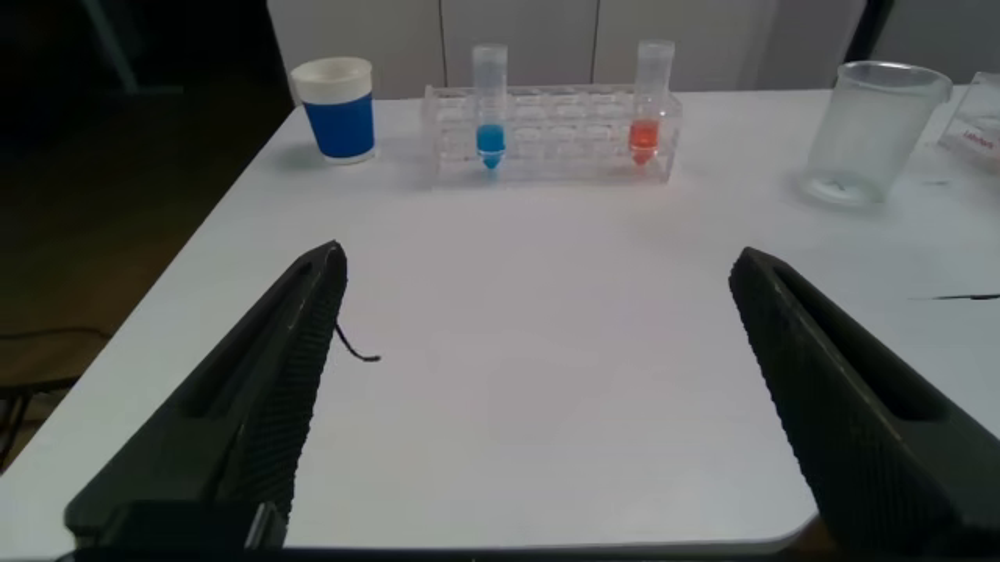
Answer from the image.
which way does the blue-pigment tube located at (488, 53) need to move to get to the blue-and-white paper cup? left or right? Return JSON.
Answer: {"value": "left"}
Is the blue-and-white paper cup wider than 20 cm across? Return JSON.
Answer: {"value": false}
